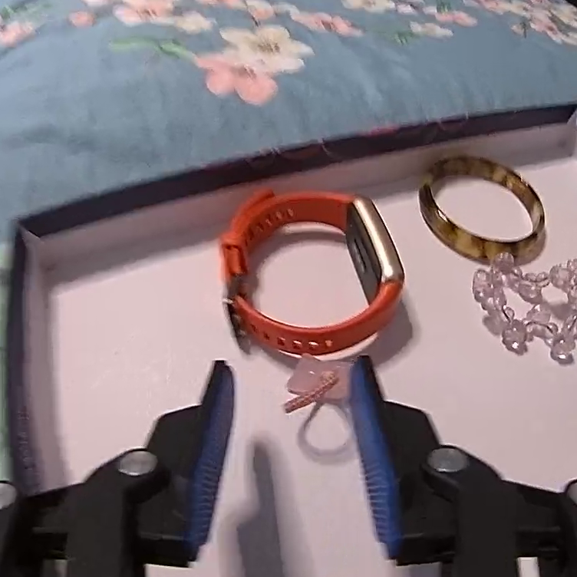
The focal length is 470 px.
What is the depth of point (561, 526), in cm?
6.2
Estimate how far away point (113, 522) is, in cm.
6.2
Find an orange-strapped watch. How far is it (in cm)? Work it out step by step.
Position in the image: (372, 251)
Edges: (223, 271), (404, 275)
Apparent span = sqrt((404 - 223)^2 + (275 - 271)^2) = 181 px
Real span ≈ 6.1 cm
Depth = focal length * real span / apparent span = 470 * 6.1 / 181 = 15.8 cm
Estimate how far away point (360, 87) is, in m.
0.412
